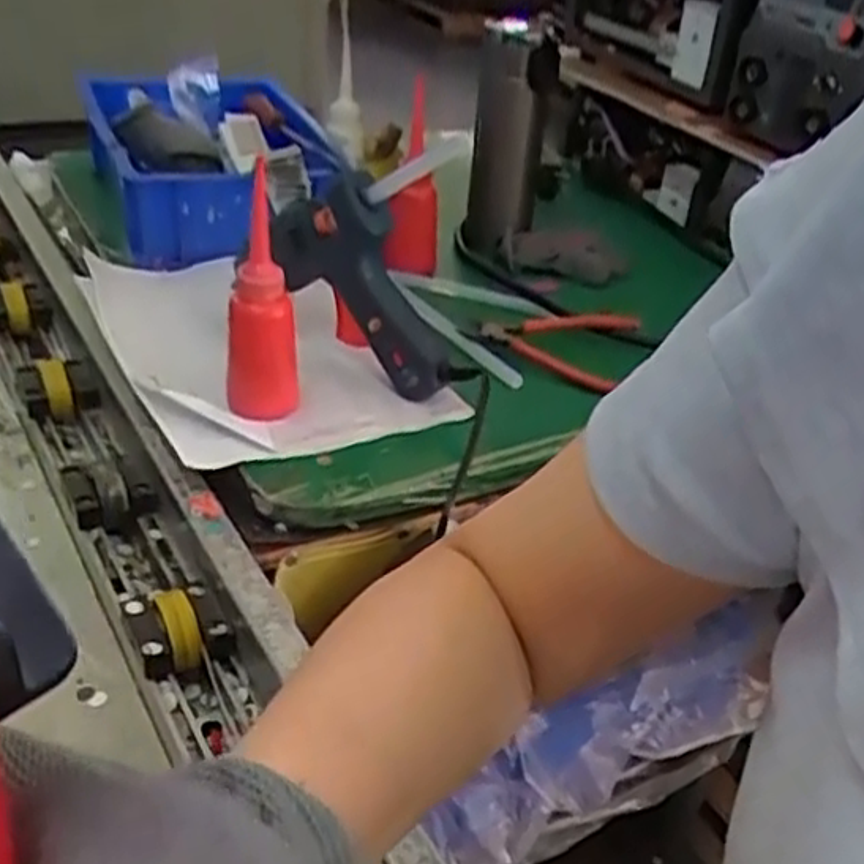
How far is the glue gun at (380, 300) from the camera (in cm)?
67.5
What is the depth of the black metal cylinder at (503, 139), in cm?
86.3
